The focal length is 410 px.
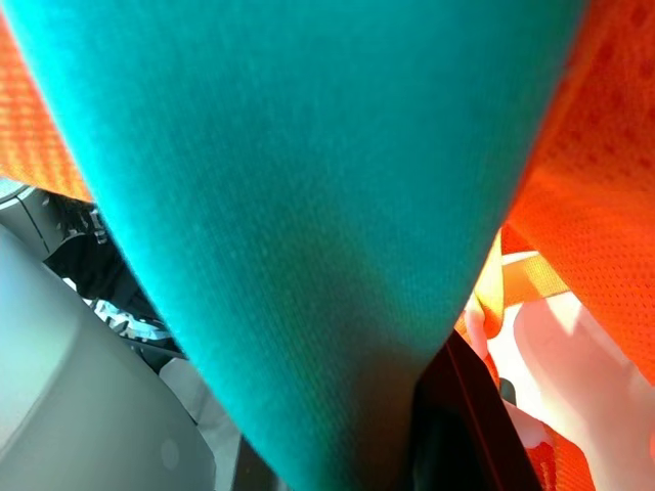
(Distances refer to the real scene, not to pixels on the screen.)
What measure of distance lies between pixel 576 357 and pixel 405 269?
0.628 feet

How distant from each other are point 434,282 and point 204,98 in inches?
1.52

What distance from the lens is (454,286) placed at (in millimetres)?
59

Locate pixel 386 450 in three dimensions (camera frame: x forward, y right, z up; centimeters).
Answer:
(6.0, 1.0, -3.1)

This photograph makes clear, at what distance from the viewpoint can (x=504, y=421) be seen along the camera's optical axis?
0.06 m

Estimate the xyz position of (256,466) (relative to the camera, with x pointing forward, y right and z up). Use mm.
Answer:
(57, -9, -31)

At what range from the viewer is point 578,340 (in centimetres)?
20.3

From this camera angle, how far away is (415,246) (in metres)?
0.06

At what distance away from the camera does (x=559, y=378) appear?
0.20m

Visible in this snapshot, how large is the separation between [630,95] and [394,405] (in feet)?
0.19

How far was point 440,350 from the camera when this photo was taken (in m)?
0.07

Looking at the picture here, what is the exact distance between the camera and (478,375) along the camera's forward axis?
6.6 centimetres

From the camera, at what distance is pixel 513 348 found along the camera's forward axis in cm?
22.6

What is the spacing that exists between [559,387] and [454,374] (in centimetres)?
17.2

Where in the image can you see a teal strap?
(308, 226)
